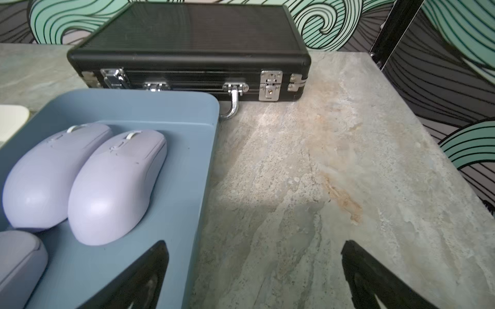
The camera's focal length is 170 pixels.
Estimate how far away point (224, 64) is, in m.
0.215
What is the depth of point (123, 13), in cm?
29.0
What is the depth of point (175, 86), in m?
0.228
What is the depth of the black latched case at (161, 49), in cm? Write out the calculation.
Real span ≈ 29.4 cm
Edge pixels: (73, 47), (308, 54)
Span in the image = √((308 − 73)² + (54 − 47)²) = 235 px
Distance = focal length × real span ÷ span in the image = 170 × 29.4 ÷ 235 = 21.3 cm
